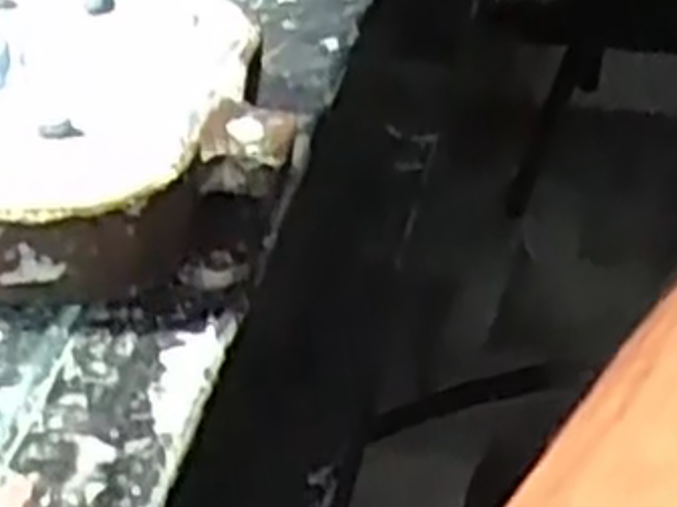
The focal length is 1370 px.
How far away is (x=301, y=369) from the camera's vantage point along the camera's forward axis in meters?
0.439

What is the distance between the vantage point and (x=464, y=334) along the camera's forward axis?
49.91 inches

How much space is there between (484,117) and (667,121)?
624mm

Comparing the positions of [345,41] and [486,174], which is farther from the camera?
[486,174]

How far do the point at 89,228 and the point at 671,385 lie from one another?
12.0 cm

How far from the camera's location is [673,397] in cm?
19.5

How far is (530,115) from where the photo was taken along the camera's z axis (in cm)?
114.5

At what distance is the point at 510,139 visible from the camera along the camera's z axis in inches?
45.12

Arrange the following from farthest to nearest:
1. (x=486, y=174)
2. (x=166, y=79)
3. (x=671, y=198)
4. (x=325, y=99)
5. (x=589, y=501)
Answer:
(x=671, y=198) > (x=486, y=174) > (x=325, y=99) > (x=166, y=79) > (x=589, y=501)

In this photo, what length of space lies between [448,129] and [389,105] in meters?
0.093

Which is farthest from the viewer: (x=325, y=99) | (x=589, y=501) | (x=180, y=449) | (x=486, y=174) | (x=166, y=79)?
(x=486, y=174)

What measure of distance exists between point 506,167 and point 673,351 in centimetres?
97.5

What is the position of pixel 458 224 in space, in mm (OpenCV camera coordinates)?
(103, -25, 1186)

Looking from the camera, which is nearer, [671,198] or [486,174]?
[486,174]

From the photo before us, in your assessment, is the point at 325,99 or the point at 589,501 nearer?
the point at 589,501

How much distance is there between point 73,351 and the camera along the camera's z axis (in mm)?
273

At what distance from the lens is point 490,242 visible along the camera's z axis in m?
1.218

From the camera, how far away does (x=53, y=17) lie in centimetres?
31.9

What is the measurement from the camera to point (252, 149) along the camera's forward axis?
0.956ft

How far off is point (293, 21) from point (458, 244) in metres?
0.836

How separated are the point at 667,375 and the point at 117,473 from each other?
102 mm

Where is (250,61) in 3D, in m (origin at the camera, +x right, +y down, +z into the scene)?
(-0.020, -0.043, 0.308)

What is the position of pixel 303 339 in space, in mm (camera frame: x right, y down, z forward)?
(-11, 27, 435)
